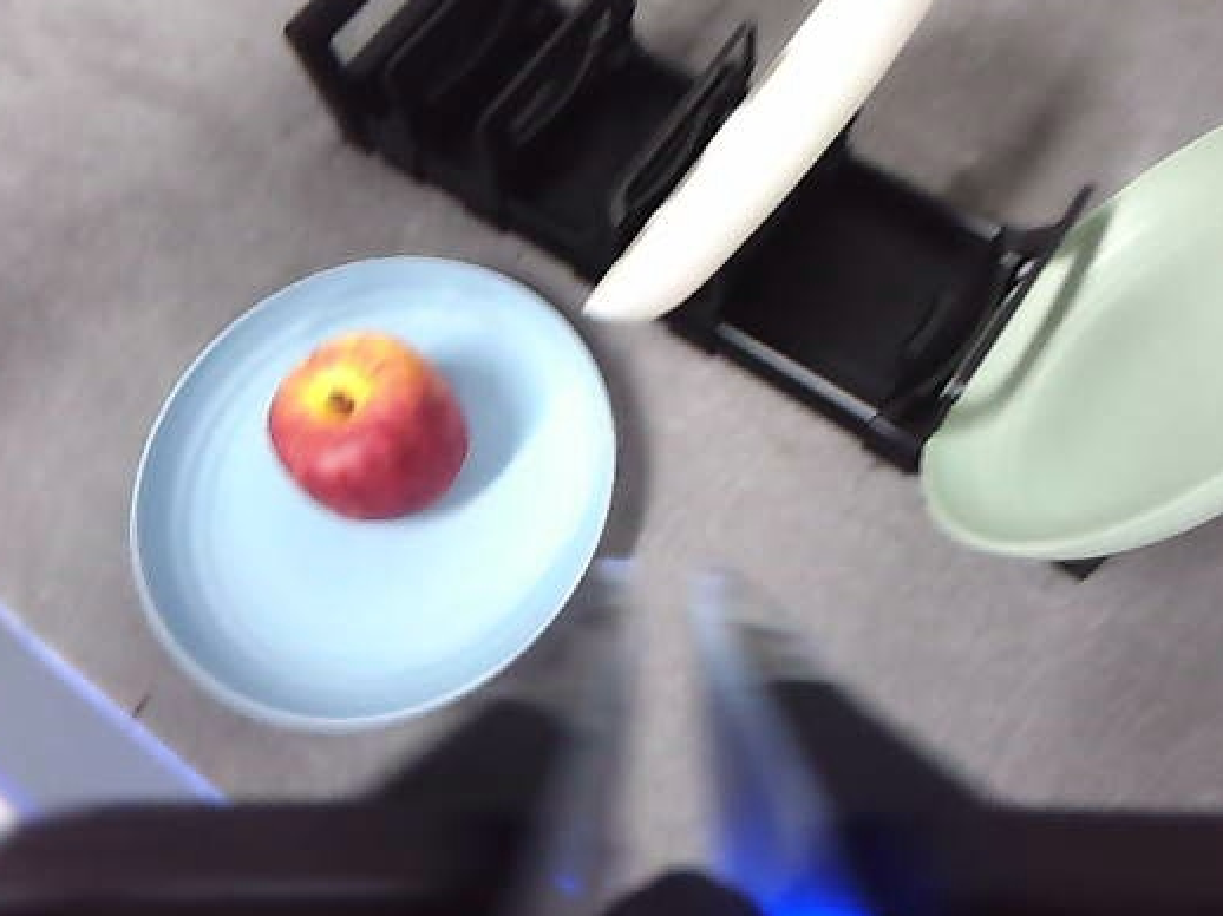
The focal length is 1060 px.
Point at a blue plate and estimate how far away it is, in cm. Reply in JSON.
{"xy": [402, 586], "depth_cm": 43.3}
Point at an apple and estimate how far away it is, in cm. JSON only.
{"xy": [369, 428], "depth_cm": 39.2}
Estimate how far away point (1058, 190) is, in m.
0.49
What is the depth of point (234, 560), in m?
0.44
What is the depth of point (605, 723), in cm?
11.0
